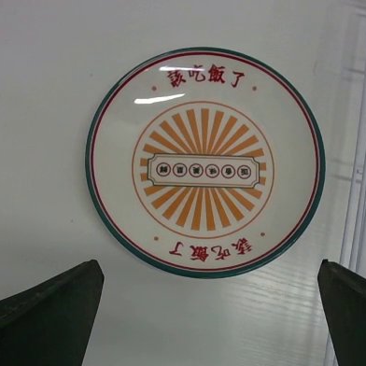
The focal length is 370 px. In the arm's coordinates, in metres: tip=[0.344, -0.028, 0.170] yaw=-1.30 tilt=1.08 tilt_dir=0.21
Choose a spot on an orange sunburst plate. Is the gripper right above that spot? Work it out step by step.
Orange sunburst plate: at (205, 161)
Where the gripper would land: (193, 285)
Gap right in the picture ≈ 0.009 m
Gap up in the picture ≈ 0.107 m
Picture right, in the arm's axes = (cos(yaw), sin(yaw)) = (cos(-1.30), sin(-1.30)) = (0.267, -0.964)
Picture up, in the arm's axes = (-sin(yaw), cos(yaw)) = (0.964, 0.267)
Move = gap right · picture right + gap up · picture up = 0.009 · (0.267, -0.964) + 0.107 · (0.964, 0.267) = (0.106, 0.020) m
Target = tip + move = (0.344, -0.028) + (0.106, 0.020) = (0.450, -0.008) m
Length of the move = √(0.106² + 0.020²) = 0.108 m
Lined up (within 0.02 m)? 0.108 ≥ 0.02, so no
